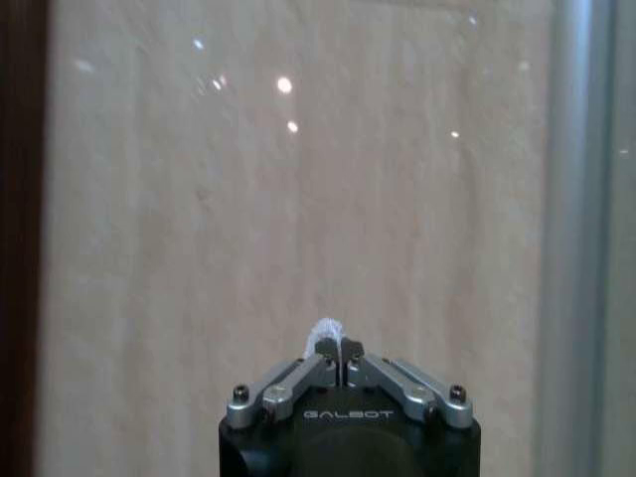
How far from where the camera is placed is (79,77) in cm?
28.5

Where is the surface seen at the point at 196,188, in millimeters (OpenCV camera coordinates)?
(-114, -37, 292)

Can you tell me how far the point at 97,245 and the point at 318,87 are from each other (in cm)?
22.5

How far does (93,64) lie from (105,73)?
11 mm

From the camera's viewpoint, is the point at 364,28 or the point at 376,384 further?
the point at 364,28

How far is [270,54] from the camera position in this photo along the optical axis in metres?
0.29

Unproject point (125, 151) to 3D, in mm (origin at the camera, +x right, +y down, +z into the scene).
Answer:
(-176, -62, 288)

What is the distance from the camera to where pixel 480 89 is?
0.30 meters

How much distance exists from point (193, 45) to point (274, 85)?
78 millimetres

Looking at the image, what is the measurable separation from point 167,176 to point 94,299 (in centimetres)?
10.5

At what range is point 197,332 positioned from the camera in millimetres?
292

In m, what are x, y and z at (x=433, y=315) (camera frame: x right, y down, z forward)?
(0.104, 0.051, 0.302)

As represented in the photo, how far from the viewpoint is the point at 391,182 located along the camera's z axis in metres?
0.30

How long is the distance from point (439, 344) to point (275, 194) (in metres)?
0.18

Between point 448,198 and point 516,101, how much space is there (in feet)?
0.31

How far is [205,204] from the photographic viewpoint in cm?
29.3

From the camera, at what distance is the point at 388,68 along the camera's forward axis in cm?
29.9

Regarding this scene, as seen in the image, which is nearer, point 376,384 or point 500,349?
point 376,384

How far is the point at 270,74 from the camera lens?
0.29 m

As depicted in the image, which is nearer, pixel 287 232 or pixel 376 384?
pixel 376 384

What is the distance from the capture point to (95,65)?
11.27 inches
